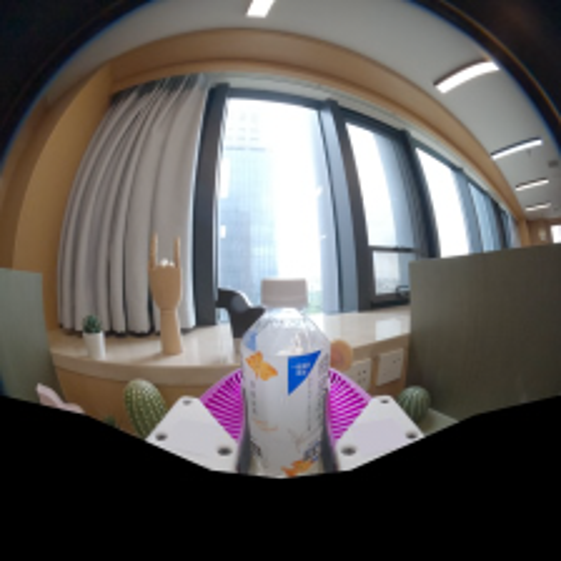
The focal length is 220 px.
the surface at 224,399-the surface at 184,154 closer to camera	the surface at 224,399
closer to camera (the surface at 266,184 vs the surface at 204,424)	the surface at 204,424
depth of the surface at 401,251	47.1 inches
Distance (the surface at 204,424, the surface at 401,251)	54.4 inches
the surface at 356,181 camera distance	43.1 inches
sensor-to-surface at 339,281 distance	46.7 inches
